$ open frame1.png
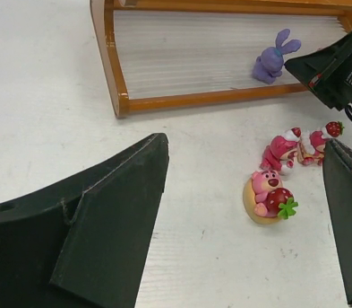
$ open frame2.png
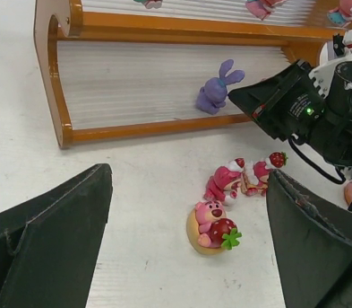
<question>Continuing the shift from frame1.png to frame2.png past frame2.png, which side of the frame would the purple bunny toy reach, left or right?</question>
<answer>left</answer>
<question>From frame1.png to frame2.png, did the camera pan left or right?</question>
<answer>right</answer>
